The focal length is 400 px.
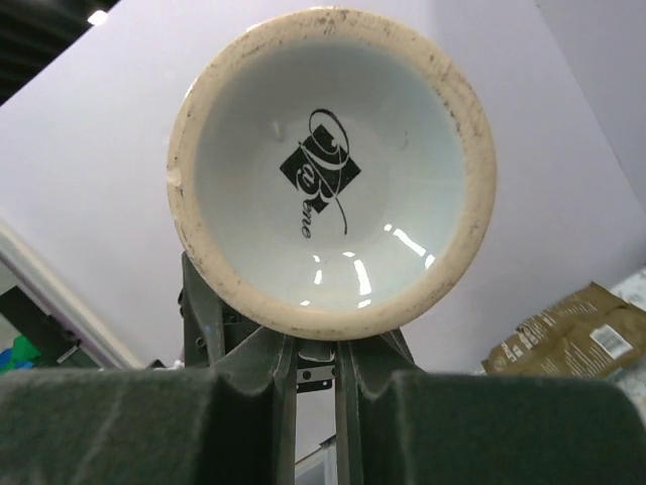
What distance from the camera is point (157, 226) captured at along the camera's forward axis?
0.765 m

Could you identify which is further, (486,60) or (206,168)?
(486,60)

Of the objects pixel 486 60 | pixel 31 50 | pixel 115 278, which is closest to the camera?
pixel 486 60

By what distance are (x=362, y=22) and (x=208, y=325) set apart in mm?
191

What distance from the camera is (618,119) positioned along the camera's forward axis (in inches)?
27.12

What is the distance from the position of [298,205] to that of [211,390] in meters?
0.059

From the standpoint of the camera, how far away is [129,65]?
0.695m

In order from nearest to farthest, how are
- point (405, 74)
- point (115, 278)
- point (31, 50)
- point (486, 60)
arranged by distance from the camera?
point (405, 74) < point (486, 60) < point (115, 278) < point (31, 50)

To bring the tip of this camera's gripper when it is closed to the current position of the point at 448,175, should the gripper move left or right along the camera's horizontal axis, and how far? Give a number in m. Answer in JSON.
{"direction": "right", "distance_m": 0.028}

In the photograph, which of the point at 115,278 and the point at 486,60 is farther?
the point at 115,278

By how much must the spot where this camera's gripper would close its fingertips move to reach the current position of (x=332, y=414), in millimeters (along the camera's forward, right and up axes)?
(740, 22, -358)

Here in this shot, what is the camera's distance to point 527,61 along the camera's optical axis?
70.3cm

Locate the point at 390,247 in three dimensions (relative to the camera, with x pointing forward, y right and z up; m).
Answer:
(0.088, 0.015, 0.000)

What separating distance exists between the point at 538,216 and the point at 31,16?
117.50 inches

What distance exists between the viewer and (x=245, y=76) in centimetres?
7.8

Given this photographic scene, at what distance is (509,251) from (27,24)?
3009 millimetres

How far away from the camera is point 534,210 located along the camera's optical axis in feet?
2.520

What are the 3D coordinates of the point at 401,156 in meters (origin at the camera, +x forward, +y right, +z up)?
(0.085, 0.017, 0.019)

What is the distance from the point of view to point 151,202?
754 mm

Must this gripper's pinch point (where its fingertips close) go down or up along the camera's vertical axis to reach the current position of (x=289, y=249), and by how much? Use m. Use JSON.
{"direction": "up", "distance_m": 0.019}

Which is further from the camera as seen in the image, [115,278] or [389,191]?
[115,278]

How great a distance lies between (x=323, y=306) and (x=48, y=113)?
84.1 cm

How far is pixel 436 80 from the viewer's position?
75mm

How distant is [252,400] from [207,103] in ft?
0.193

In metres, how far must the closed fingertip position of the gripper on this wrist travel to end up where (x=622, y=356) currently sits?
0.630

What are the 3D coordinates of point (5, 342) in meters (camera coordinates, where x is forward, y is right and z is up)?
(2.565, -2.080, -0.622)

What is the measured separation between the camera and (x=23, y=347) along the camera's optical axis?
8.025 feet
